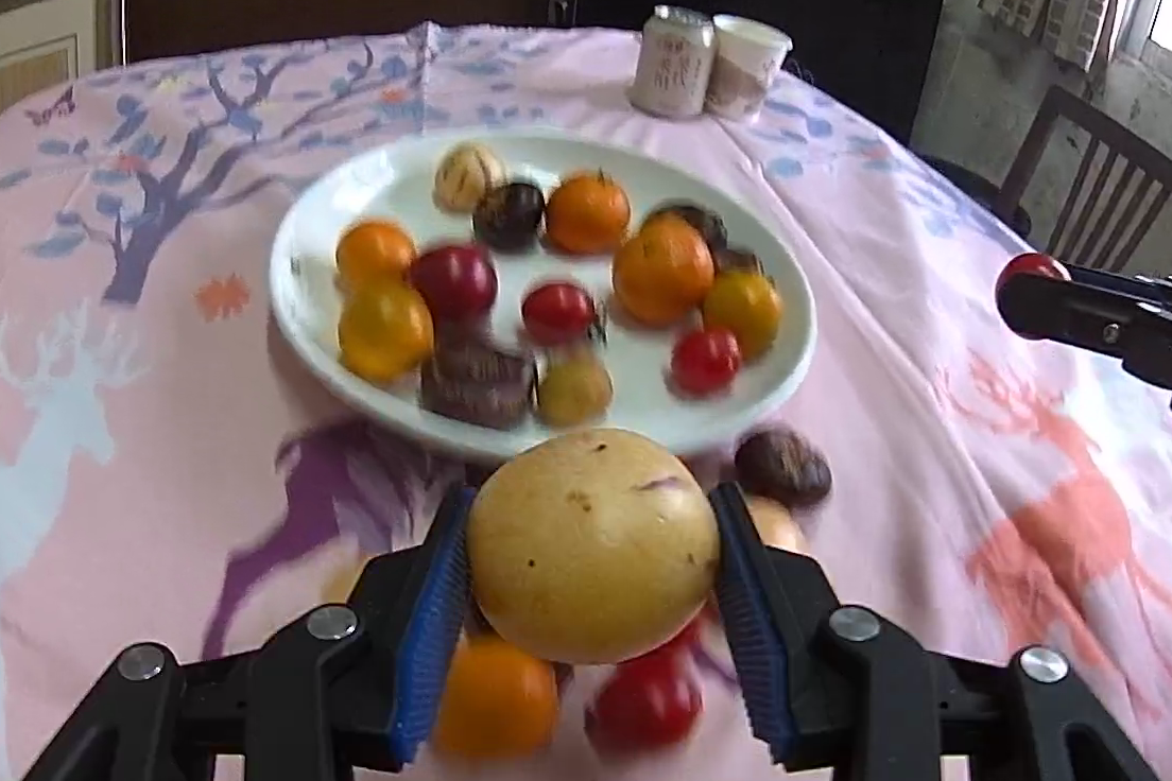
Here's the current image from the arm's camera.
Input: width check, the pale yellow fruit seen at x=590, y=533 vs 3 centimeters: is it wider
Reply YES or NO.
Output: YES
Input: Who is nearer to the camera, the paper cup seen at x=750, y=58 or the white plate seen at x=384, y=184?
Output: white plate
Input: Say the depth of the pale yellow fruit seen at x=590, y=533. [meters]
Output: 0.094
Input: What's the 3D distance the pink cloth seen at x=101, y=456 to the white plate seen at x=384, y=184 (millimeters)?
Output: 212
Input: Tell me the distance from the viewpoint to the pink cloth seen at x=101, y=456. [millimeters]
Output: 206
